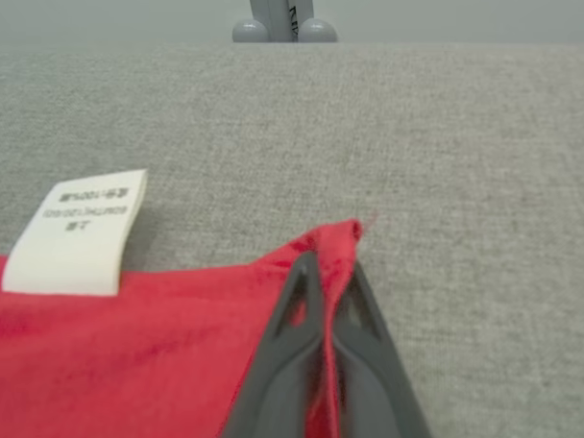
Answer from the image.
| distance from camera to the label near [80, 232] | 11 cm |
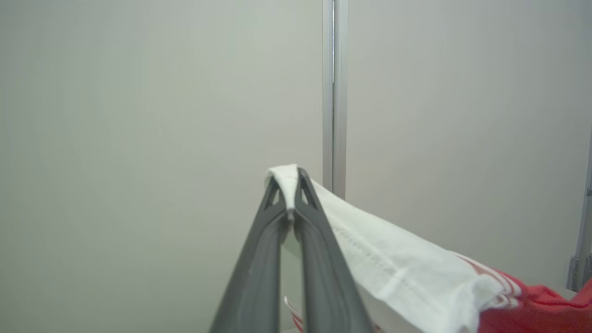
| distance from camera to the spot at pixel [216, 272] | 61 cm |
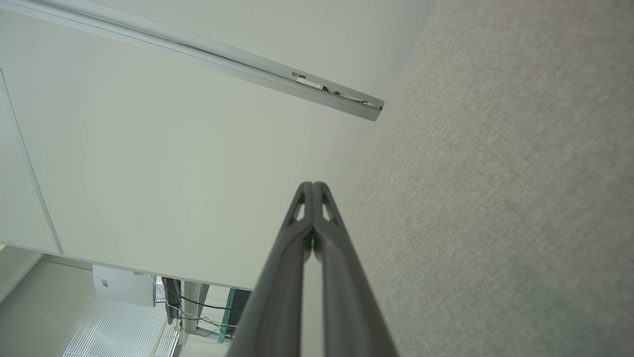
| distance from camera to the spot at pixel [186, 267] | 109 cm |
